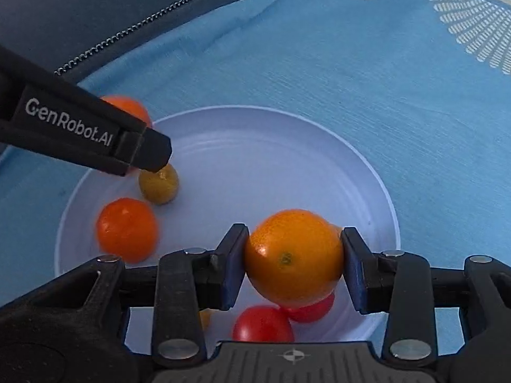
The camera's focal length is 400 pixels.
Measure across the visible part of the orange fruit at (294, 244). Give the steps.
Real size: about 3.1 cm
Edge pixels: (294, 209), (294, 307)
Apparent size = 307 - 209 = 98 px
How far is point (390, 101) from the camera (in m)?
0.319
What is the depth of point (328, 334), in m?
0.181
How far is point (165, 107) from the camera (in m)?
0.313
